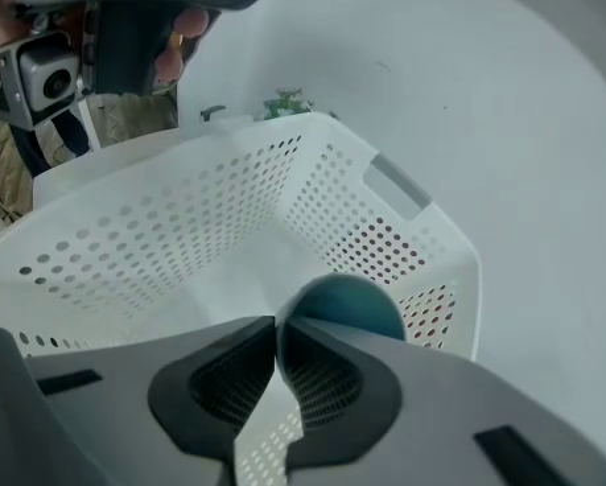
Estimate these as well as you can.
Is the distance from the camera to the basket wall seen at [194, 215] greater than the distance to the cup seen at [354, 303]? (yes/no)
Yes
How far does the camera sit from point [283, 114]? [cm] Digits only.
32.7
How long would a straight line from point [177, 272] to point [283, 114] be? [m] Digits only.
0.324
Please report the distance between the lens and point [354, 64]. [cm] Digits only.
38.1
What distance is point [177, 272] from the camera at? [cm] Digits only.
20.9
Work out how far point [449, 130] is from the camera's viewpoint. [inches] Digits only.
13.3
